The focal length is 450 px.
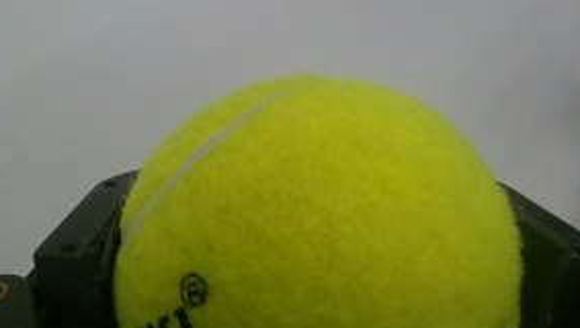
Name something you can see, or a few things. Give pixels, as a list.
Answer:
- ball (318,265)

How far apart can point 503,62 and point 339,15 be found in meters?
0.122

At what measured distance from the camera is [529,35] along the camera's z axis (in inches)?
13.16

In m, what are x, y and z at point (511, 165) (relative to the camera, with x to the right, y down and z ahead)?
(0.138, 0.001, 0.292)

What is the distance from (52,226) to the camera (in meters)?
0.186

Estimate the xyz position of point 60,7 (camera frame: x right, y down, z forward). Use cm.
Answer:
(-11.5, -7.9, 21.8)

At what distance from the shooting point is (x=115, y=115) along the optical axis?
8.32 inches

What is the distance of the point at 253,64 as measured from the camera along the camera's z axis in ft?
0.812

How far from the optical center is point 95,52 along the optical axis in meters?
0.218

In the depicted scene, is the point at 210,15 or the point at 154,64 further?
the point at 210,15

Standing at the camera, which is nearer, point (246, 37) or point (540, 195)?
point (246, 37)

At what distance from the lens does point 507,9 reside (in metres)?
0.334

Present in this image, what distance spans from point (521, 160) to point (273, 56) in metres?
0.172

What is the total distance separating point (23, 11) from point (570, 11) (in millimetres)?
370

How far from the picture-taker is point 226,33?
0.811 feet

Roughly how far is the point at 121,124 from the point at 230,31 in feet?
0.266

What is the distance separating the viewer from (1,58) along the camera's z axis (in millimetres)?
201

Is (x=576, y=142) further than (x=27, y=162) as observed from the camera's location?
Yes
